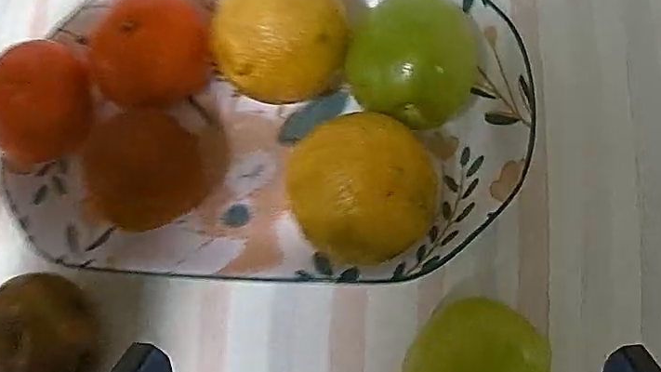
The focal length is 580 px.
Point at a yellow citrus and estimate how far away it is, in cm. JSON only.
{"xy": [360, 179], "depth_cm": 20.6}
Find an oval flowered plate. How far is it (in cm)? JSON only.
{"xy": [241, 233], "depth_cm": 25.6}
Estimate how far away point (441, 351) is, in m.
0.20
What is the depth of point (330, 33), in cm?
23.2
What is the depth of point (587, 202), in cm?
25.5
